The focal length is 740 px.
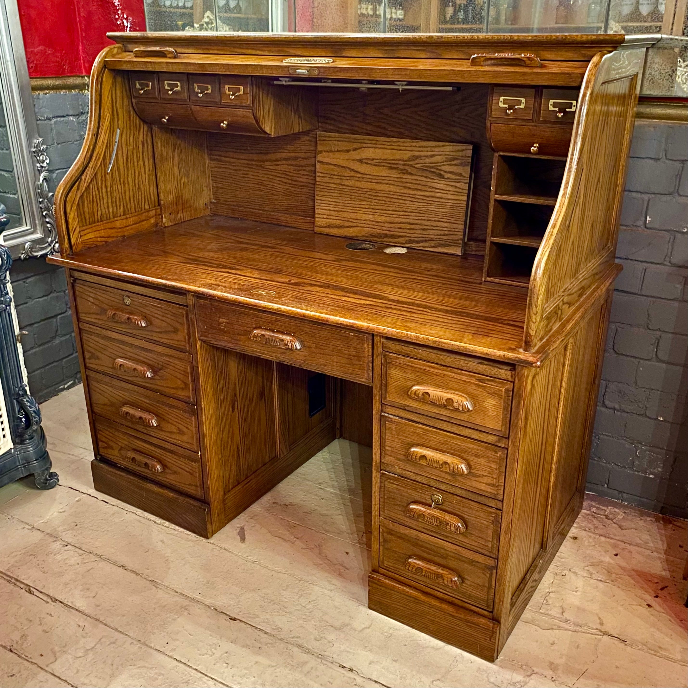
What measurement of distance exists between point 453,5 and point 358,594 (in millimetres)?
1710

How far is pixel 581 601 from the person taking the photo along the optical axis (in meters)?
2.06

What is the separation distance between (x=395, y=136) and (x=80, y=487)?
5.30ft

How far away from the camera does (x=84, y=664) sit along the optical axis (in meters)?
1.87

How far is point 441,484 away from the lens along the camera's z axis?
1800mm

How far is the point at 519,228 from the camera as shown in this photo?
6.61 feet

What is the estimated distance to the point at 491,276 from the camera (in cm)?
197

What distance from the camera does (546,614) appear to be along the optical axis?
202cm

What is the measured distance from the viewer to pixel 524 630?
1966 mm

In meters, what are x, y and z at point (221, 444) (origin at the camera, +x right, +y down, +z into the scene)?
(-0.38, 0.31, 2.29)

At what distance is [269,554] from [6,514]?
922 mm

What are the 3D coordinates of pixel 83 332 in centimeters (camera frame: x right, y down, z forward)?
(-83, -4, 235)

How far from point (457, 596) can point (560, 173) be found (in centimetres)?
116

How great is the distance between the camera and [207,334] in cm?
205

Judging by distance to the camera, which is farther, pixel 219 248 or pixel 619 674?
pixel 219 248

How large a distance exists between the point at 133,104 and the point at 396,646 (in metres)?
1.78

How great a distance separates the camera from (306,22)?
2402 mm

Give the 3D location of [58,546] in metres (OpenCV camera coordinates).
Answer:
(-0.89, 0.63, 2.31)

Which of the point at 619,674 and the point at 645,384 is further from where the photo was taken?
the point at 645,384

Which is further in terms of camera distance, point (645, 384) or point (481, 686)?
point (645, 384)

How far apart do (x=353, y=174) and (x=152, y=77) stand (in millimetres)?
672
